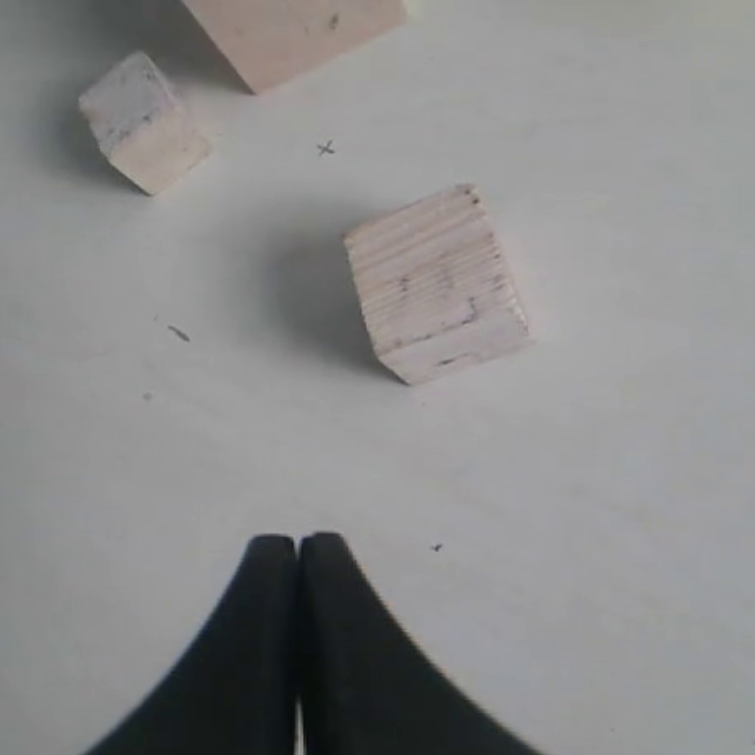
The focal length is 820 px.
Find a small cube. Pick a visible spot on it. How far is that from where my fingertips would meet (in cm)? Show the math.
Where the fingertips would meet: pixel (298, 598), depth: about 12.0 cm
Small cube: pixel (432, 279), depth: about 28.3 cm
Forward = object depth - fingertip depth = 28.3 - 12.0 = 16.3 cm
Right of the fingertips: about 4.8 cm
Down from the fingertips: about -6.4 cm
Distance = sqrt(forward^2 + right^2 + down^2) = sqrt(16.3^2 + 4.8^2 + (-6.4)^2) = 18.2 cm
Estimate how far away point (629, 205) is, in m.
0.31
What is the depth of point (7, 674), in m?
0.37
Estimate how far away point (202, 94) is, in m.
0.41
